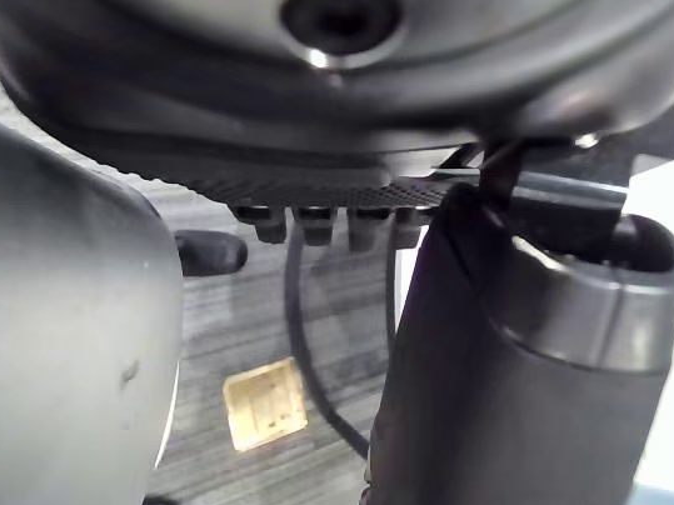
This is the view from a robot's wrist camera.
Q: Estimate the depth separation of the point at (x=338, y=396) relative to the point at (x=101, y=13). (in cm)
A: 62 cm.
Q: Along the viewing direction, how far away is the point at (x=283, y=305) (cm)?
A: 64 cm.
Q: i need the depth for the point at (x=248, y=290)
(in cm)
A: 62 cm.
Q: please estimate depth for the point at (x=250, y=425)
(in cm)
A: 61 cm.
